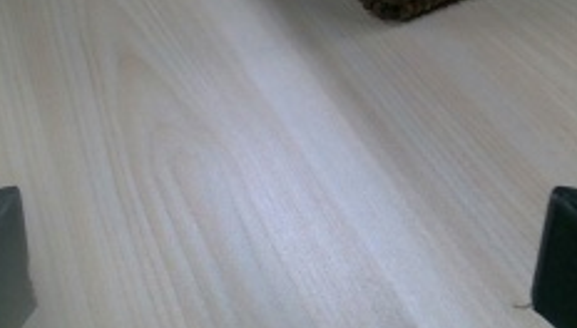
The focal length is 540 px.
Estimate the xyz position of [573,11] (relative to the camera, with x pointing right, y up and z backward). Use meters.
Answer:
(0.100, 0.054, -0.203)

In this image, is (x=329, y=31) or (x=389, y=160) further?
(x=329, y=31)

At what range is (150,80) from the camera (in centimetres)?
18.8

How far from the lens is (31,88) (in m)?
0.187

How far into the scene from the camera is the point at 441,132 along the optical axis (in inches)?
6.84

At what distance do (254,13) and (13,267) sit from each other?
0.148 meters

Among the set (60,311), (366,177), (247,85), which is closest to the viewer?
(60,311)

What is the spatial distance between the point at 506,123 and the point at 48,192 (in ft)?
0.474

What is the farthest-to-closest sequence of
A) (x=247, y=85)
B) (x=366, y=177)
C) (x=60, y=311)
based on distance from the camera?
(x=247, y=85) → (x=366, y=177) → (x=60, y=311)

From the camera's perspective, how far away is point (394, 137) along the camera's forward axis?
6.81 inches

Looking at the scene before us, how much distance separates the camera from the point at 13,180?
166 millimetres

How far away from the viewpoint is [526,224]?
156mm

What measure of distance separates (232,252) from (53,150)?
7.1 centimetres

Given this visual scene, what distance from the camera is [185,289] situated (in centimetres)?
14.6

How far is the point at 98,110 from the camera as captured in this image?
0.181 meters

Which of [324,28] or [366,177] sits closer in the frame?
[366,177]

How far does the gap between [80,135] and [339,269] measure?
0.095 m

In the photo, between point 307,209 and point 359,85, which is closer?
point 307,209

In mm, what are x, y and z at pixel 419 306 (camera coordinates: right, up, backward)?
(33, -37, -143)

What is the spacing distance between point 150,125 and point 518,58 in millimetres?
125

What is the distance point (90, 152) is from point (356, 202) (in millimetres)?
86

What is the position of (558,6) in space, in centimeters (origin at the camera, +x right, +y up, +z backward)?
(9.5, 5.6, -20.4)

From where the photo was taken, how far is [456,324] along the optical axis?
5.54 inches
